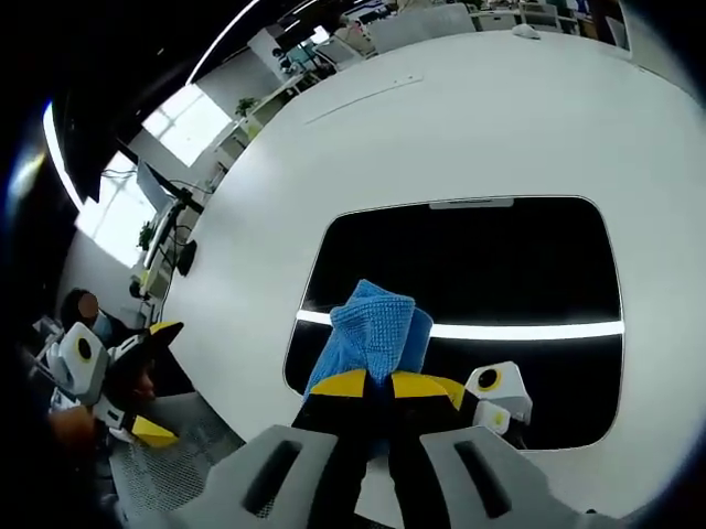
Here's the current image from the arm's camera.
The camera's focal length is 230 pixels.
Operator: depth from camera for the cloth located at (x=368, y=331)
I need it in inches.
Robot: 4.4 in
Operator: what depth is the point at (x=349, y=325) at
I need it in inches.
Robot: 4.7 in
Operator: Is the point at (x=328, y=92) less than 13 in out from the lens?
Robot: no
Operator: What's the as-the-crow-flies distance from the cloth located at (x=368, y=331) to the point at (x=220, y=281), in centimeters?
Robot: 30.1 cm
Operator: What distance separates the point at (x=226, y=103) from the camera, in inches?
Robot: 133.1 in
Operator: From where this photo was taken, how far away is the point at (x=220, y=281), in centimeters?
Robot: 30.8 cm
